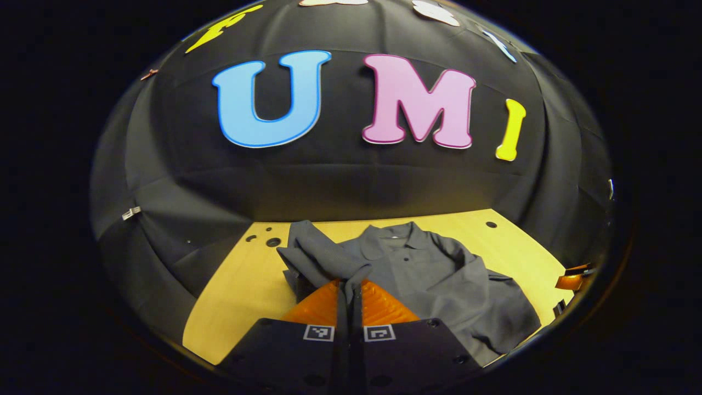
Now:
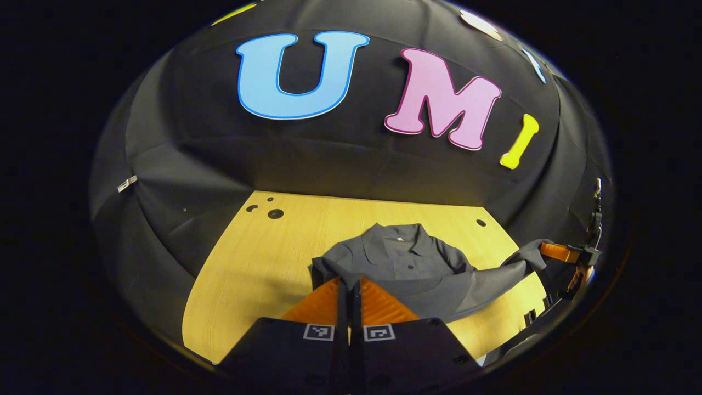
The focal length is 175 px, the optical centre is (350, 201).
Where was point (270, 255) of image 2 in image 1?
[266, 282]
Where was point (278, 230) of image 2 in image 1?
[276, 256]
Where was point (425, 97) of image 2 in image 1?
[399, 102]
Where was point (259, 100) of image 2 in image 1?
[240, 130]
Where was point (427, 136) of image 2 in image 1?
[411, 142]
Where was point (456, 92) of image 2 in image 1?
[429, 90]
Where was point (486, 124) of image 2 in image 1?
[470, 118]
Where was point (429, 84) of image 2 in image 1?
[399, 87]
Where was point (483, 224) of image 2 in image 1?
[494, 225]
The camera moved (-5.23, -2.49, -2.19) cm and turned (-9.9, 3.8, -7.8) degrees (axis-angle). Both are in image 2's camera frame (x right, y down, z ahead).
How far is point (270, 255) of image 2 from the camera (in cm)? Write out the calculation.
Match in image 1: (266, 282)
Lens distortion: too large to triangulate
Estimated depth ≈ 39.4 cm
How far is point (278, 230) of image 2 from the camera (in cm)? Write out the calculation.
Match in image 1: (276, 256)
Lens distortion: too large to triangulate
Estimated depth ≈ 47.8 cm
